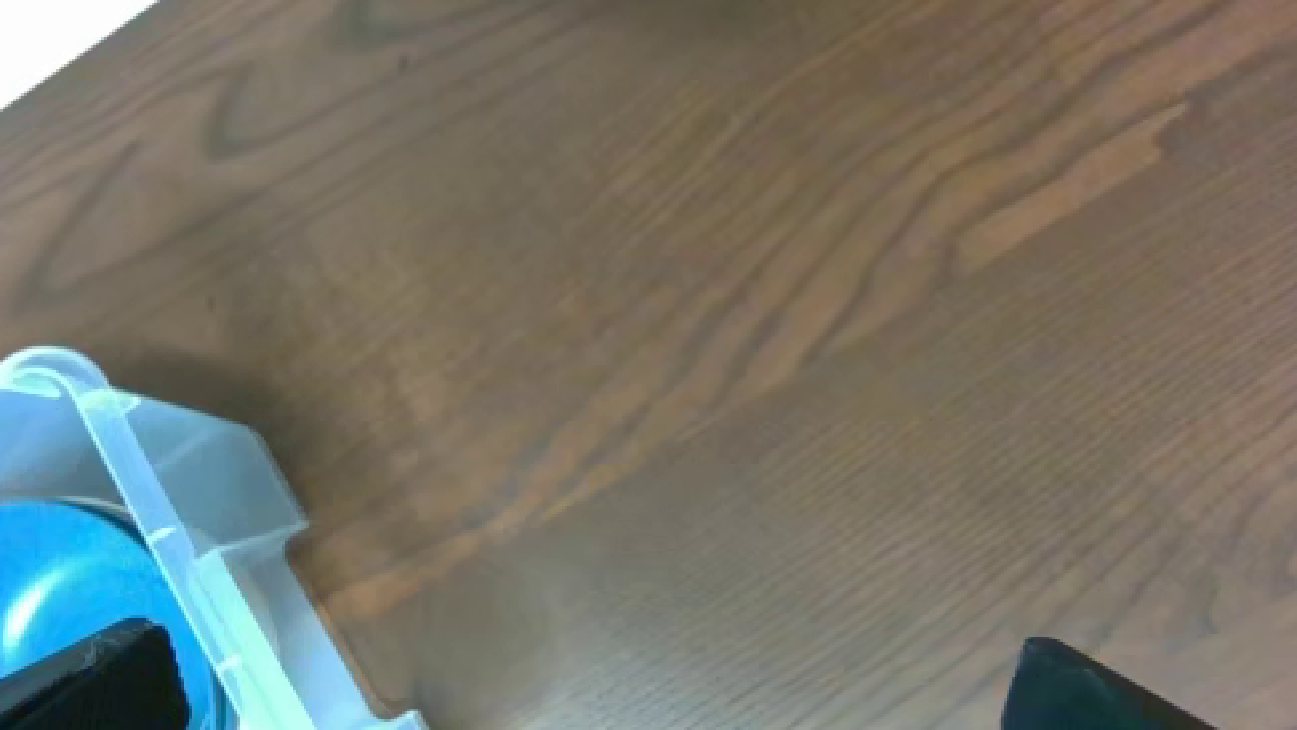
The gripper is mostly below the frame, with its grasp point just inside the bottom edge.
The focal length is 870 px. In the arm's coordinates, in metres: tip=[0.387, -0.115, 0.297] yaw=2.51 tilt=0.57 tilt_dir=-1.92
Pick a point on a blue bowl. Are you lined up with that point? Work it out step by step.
Blue bowl: at (30, 574)
Spot straight below the gripper: (702, 541)
Offset right in the picture: about -0.301 m
Offset up in the picture: about -0.017 m
Picture right, in the arm's axes = (cos(yaw), sin(yaw)) = (cos(2.51), sin(2.51)) = (-0.807, 0.590)
Picture up, in the arm's axes = (-sin(yaw), cos(yaw)) = (-0.590, -0.807)
Move = offset right * picture right + offset up * picture up = -0.301 * (-0.807, 0.590) + (-0.017) * (-0.590, -0.807) = (0.253, -0.164) m
New position = tip + move = (0.387, -0.115) + (0.253, -0.164) = (0.640, -0.279) m
Length of the move = sqrt(0.253^2 + (-0.164)^2) = 0.302 m
Lined up (within 0.02 m)? 0.302 >= 0.02, so no
